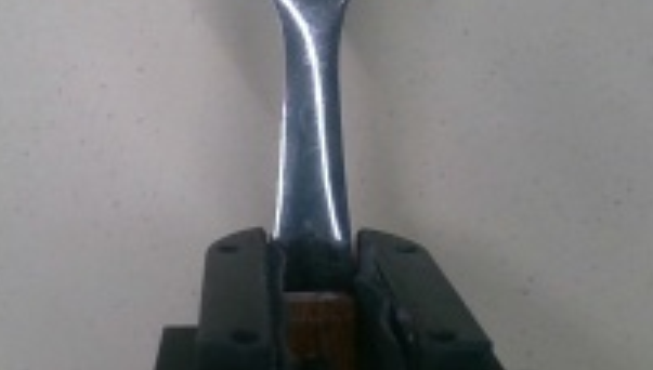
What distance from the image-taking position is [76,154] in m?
0.125

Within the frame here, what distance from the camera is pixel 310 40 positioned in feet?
0.310

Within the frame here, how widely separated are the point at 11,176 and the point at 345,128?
6.2 centimetres

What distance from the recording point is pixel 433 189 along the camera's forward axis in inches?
4.79

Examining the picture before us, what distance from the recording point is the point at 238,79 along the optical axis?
0.124 m

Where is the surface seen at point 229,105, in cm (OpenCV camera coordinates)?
(-1.7, -1.4, 12.4)

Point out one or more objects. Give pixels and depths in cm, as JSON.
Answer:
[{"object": "fork", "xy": [300, 82], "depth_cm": 9.5}]

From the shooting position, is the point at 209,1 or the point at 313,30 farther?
the point at 209,1

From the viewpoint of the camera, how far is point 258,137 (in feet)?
0.405

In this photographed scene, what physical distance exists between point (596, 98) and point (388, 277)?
0.054 m

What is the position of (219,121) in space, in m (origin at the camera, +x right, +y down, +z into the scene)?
(-0.019, -0.011, 0.124)

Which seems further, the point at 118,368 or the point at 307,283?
the point at 118,368

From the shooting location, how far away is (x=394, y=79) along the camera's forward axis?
122 mm

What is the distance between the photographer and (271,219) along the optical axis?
12.1 cm

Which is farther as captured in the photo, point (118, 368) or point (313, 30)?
point (118, 368)

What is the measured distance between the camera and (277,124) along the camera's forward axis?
12.3 centimetres

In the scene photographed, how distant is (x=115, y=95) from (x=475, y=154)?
6.3cm
